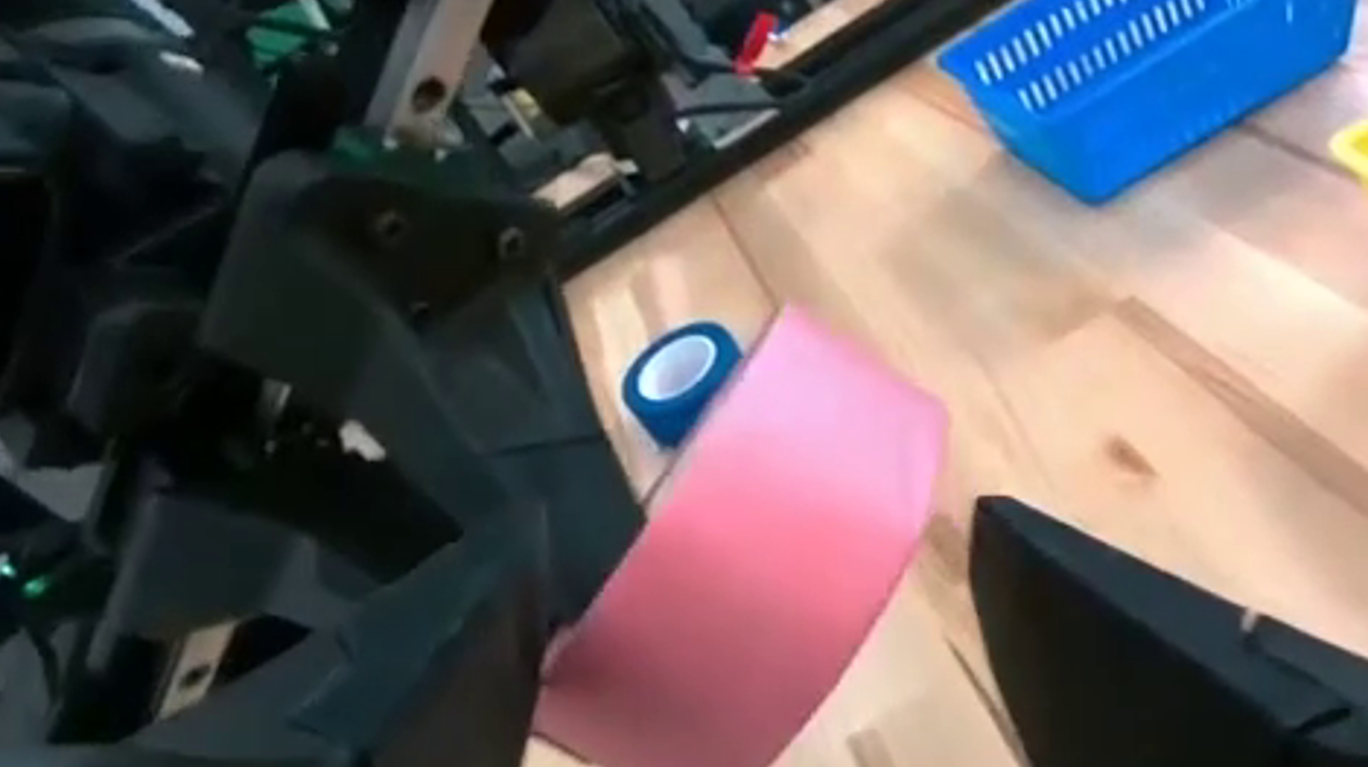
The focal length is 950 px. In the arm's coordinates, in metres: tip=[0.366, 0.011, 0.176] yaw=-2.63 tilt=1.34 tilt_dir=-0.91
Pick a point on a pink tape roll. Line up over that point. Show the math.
Pink tape roll: pixel (707, 651)
Spot straight below the gripper: (781, 550)
Error right in the image ≈ -0.007 m
Error up in the image ≈ -0.014 m
Image right, in the arm's axes = (cos(yaw), sin(yaw)) = (cos(-2.63), sin(-2.63)) = (-0.872, -0.490)
Image up, in the arm's axes = (-sin(yaw), cos(yaw)) = (0.490, -0.872)
Move = error right · image right + error up · image up = -0.007 · (-0.872, -0.490) + (-0.014) · (0.490, -0.872) = (-0.001, 0.016) m
Target = tip + move = (0.366, 0.011) + (-0.001, 0.016) = (0.365, 0.027) m
Length of the move = √((-0.001)² + 0.016²) = 0.016 m
Already lined up (within 0.02 m)? 0.016 < 0.02, so yes
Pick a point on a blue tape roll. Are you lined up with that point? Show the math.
Blue tape roll: pixel (686, 363)
Spot straight below the gripper: (781, 550)
Error right in the image ≈ -0.107 m
Error up in the image ≈ 0.298 m
Image right, in the arm's axes = (cos(yaw), sin(yaw)) = (cos(-2.63), sin(-2.63)) = (-0.872, -0.490)
Image up, in the arm's axes = (-sin(yaw), cos(yaw)) = (0.490, -0.872)
Move = error right · image right + error up · image up = -0.107 · (-0.872, -0.490) + 0.298 · (0.490, -0.872) = (0.239, -0.207) m
Target = tip + move = (0.366, 0.011) + (0.239, -0.207) = (0.605, -0.196) m
Length of the move = √(0.239² + (-0.207)²) = 0.316 m
Lined up (within 0.02 m)? 0.316 ≥ 0.02, so no
